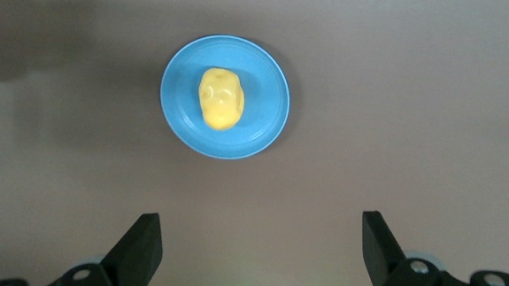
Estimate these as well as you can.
How far past the fingertips, in the pointing direction, is the plate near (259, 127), in centimetres? Number only.
38.3

On which side, left or right, of the fingers is the plate?
left

